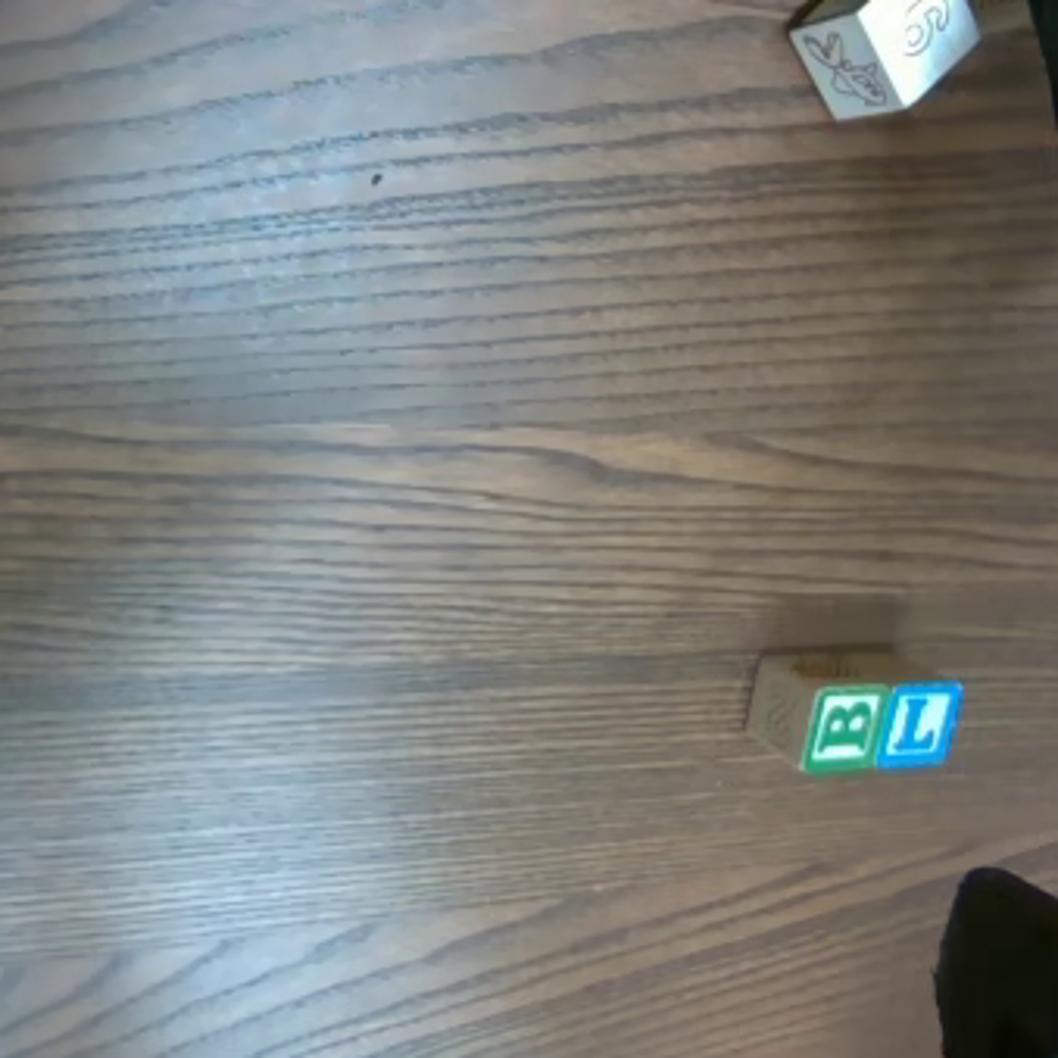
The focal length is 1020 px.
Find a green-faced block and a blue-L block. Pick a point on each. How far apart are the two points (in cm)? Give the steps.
Green-faced block: at (850, 706), depth ~ 32.8 cm
Blue-L block: at (922, 728), depth ~ 33.5 cm
Difference in the image plane ~ 2.9 cm
Depth difference = 33.5 - 32.8 = 0.7 cm
Straight-line distance = sqrt(difference in the image plane**2 + depth difference**2) = sqrt(2.9**2 + 0.7**2) = 3.0 cm
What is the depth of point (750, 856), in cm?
37.6
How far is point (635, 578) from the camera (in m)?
0.325
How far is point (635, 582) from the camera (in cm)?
32.6
